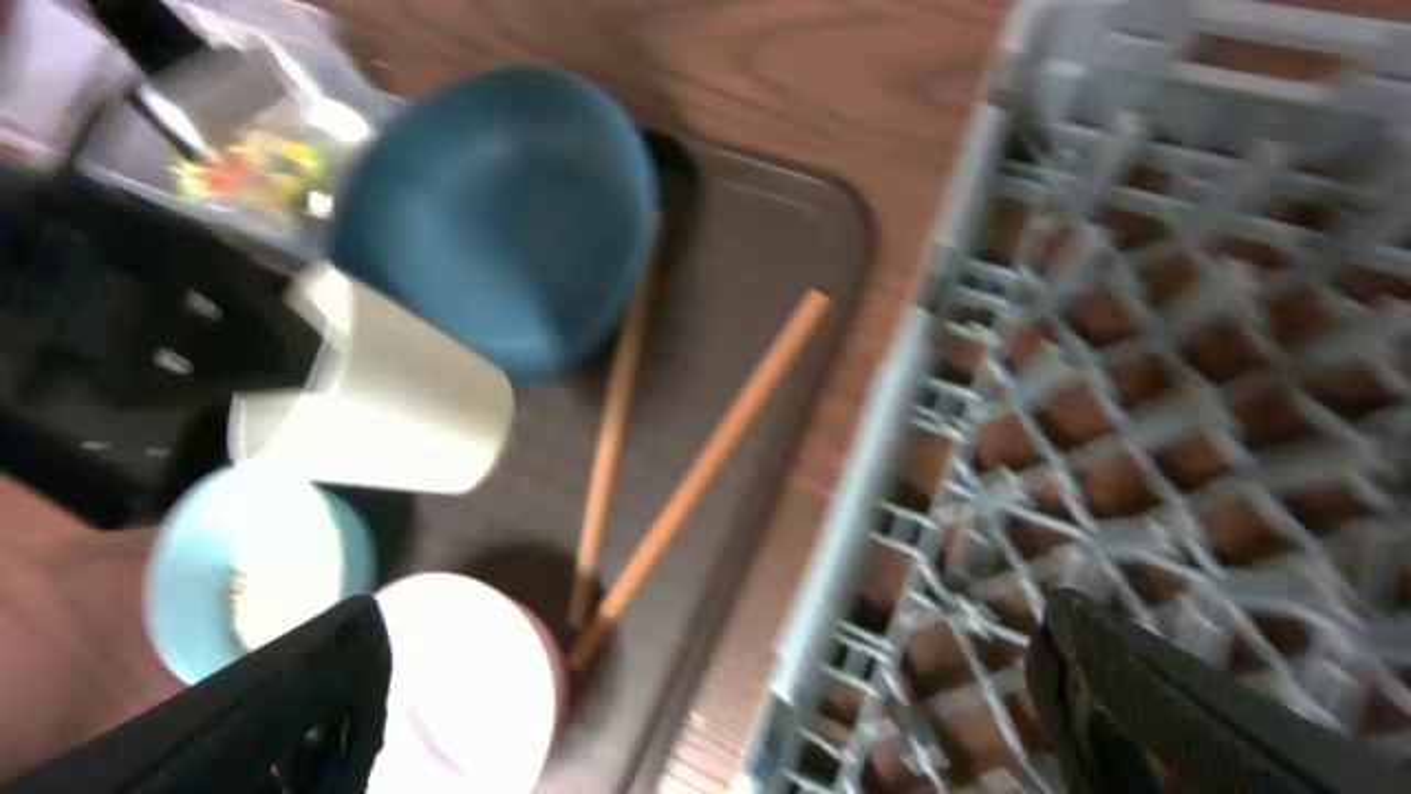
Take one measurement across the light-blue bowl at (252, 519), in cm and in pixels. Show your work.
Real size ≈ 12.3 cm
Edges: (144, 610), (344, 503)
Size in the image = √((344 - 144)² + (610 - 503)²) = 227 px
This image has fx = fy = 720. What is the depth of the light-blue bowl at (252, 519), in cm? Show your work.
Distance = focal length · real size / size in the image = 720 · 12.3 / 227 = 39.0 cm
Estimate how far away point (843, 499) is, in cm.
27.5
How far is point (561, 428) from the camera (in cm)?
41.5
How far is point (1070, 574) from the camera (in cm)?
33.5
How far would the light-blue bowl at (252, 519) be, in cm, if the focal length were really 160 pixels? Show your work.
Distance = focal length · real size / size in the image = 160 · 12.3 / 227 = 8.7 cm
